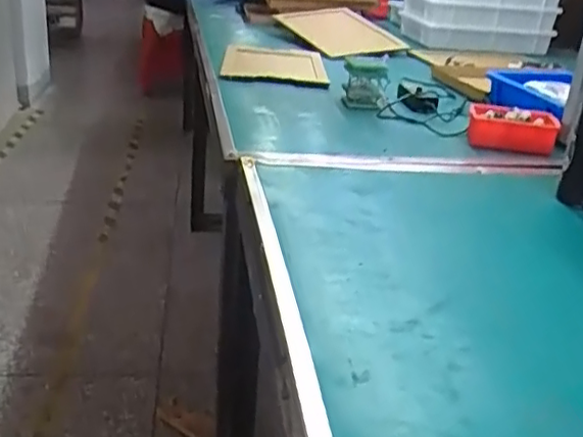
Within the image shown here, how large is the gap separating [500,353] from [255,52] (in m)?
1.20

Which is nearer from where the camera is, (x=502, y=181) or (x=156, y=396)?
(x=502, y=181)

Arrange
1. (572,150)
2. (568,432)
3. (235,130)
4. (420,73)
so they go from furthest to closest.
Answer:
(420,73)
(235,130)
(572,150)
(568,432)

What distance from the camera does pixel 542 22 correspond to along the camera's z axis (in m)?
2.02

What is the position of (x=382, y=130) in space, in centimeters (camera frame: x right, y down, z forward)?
(16.9, -16.5, 120.8)

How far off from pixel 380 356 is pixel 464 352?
3.12 inches

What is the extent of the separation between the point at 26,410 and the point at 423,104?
3.559 feet

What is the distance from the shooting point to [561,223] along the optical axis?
3.011ft

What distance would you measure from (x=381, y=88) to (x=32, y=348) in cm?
106.8

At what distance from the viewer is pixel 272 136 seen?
4.357ft

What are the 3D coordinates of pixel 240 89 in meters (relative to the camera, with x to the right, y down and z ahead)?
(-0.110, -0.279, 1.405)

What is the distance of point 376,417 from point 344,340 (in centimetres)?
10.0

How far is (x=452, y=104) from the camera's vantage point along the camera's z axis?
1357mm

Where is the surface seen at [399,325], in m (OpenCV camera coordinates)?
(0.100, 0.098, 0.597)

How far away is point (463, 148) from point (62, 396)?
3.368ft

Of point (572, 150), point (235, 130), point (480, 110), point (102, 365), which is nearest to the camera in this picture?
point (572, 150)

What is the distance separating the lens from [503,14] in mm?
2014

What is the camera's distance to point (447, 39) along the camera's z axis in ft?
6.58

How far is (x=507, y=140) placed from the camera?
1.10 metres

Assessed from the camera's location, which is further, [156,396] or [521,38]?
[521,38]

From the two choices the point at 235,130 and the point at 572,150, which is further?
the point at 235,130

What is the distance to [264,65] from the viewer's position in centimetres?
165.6

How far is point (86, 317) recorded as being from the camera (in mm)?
1679
